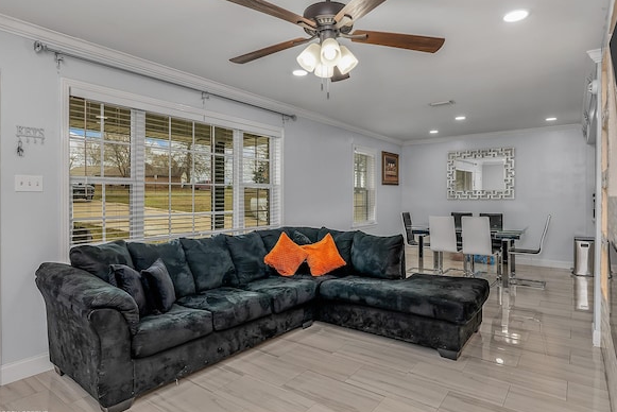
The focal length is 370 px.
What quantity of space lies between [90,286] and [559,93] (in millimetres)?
5204

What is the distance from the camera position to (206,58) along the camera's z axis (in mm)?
3371

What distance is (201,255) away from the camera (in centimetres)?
350

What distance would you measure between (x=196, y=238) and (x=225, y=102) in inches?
63.6

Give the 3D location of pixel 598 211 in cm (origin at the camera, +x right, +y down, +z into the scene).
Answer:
(249, 5, 315)

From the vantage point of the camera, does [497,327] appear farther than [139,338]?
Yes

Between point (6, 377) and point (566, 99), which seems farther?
point (566, 99)

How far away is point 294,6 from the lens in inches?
96.3

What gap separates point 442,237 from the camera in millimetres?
5427

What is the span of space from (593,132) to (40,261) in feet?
21.2

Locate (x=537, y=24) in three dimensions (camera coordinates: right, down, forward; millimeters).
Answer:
(1666, -1315, 2649)

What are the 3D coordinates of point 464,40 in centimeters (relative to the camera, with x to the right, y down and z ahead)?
(125, -132, 292)

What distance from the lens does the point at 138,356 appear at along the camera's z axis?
237 cm

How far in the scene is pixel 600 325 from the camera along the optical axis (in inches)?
122

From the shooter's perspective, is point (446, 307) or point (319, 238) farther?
point (319, 238)

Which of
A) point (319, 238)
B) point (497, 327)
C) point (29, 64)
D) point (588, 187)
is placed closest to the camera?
point (29, 64)

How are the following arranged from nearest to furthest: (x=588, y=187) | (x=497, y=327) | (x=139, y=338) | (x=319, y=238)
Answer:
(x=139, y=338)
(x=497, y=327)
(x=319, y=238)
(x=588, y=187)

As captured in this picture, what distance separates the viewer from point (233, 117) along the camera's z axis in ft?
14.4

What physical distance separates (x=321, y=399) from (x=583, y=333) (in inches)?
105

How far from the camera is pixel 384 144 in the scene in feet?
24.9

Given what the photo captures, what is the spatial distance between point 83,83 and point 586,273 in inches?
280

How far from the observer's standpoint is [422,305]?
309cm

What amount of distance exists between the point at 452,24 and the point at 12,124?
3.29 m
